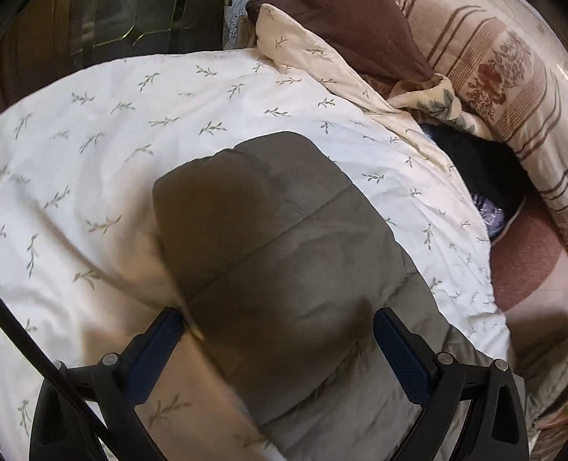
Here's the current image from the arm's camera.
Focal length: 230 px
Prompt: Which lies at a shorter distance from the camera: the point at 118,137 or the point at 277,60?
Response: The point at 118,137

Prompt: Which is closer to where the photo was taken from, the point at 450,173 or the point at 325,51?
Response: The point at 325,51

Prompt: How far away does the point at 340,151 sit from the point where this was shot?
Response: 21.1 cm

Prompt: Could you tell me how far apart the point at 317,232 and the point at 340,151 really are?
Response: 11.9 cm

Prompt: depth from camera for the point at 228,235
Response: 11.0 cm

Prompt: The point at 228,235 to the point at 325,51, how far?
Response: 25.0 cm

